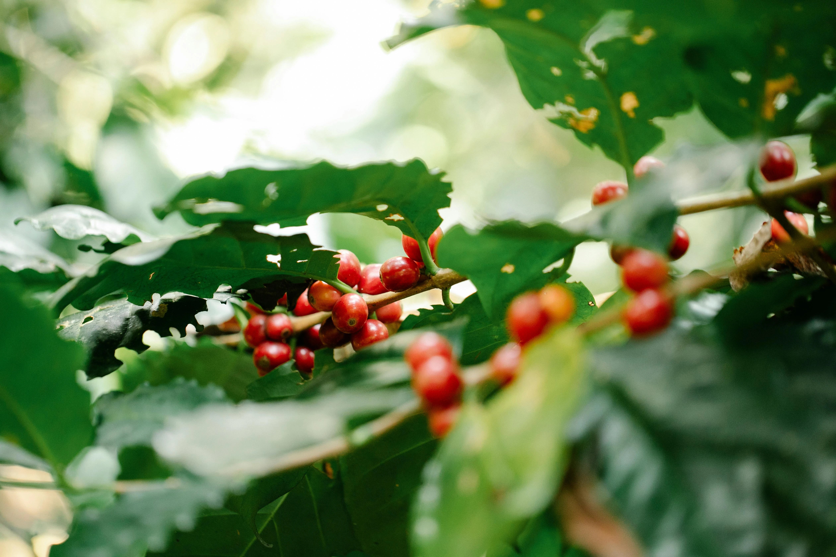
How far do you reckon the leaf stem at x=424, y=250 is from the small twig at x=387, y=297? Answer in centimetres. About 3.0 cm, straight-line.
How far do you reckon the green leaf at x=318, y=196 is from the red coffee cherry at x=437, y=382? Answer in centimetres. About 6.6 cm, straight-line.
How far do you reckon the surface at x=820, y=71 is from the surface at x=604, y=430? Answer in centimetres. About 11.3 cm, straight-line.
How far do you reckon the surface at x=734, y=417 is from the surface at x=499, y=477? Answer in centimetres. About 5.4 cm, straight-line.
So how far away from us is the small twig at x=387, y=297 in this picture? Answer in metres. Around 0.276 m.
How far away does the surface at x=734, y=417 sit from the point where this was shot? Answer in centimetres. Close to 15.4 cm.
